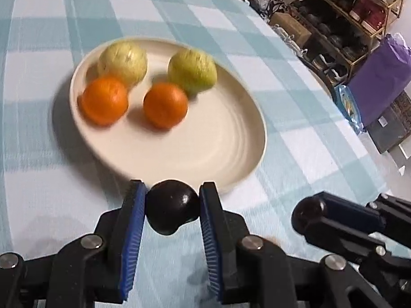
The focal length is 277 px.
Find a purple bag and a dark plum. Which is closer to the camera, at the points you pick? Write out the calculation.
Purple bag: pixel (387, 74), depth ~ 126.0 cm
Dark plum: pixel (172, 212), depth ~ 11.5 cm
Depths: 11.5 < 126.0
Closer to the camera: dark plum
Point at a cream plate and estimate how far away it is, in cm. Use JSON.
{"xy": [252, 151], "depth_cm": 29.4}
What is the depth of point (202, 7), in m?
0.543
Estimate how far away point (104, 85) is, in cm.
25.0
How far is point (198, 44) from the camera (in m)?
0.439
